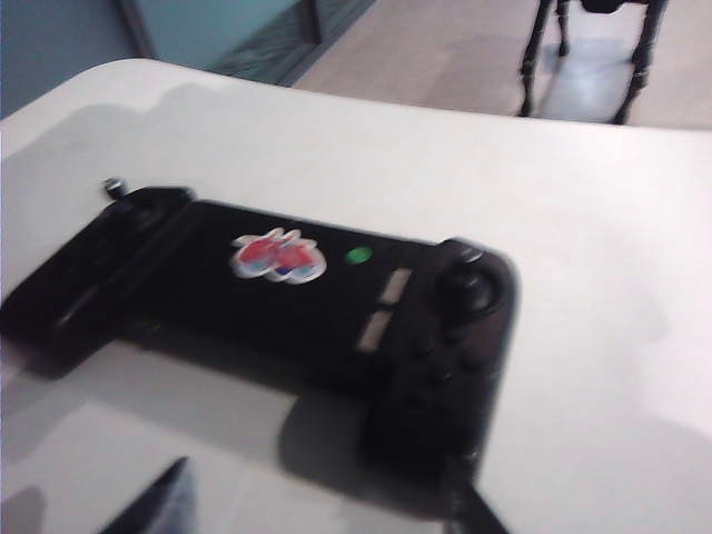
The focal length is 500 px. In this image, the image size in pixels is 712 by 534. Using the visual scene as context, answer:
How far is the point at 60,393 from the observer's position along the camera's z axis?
235mm

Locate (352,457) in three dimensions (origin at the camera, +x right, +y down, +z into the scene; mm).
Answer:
(-4, 76, 200)

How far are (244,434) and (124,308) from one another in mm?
76

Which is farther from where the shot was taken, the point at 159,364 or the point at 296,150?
the point at 296,150

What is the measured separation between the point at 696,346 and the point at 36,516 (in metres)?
0.280

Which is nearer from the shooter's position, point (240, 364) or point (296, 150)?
point (240, 364)

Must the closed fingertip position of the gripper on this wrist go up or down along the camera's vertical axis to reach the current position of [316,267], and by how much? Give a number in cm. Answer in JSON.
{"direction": "up", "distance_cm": 3.6}

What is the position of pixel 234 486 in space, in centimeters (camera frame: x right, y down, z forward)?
(-5.0, 8.6, 19.7)

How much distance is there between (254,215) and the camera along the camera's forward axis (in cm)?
26.5

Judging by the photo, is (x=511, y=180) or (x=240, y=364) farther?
(x=511, y=180)

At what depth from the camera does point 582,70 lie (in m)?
1.921

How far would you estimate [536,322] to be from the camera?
23.7 cm

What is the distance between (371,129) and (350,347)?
0.709 feet

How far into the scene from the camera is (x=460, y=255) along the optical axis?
0.219m

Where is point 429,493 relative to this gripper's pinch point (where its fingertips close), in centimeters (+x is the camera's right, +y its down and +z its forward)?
(3.2, 4.1, 7.9)

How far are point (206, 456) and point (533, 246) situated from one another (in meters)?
0.190

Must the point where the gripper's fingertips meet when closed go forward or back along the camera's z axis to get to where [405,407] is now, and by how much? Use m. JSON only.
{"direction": "forward", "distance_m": 0.076}

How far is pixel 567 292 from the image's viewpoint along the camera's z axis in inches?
9.77

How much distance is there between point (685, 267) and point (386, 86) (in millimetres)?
1895

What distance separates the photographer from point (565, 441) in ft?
0.644

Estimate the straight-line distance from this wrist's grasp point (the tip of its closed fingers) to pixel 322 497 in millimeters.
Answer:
107

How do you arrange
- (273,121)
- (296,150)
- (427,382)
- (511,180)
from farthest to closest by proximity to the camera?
(273,121)
(296,150)
(511,180)
(427,382)

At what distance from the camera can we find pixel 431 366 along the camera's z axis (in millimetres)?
180

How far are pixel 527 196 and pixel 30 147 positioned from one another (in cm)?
37.7

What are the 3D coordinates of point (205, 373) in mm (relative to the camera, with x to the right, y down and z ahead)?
(-73, 50, 235)

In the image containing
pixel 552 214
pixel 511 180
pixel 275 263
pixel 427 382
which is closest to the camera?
pixel 427 382

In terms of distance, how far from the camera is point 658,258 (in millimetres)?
257
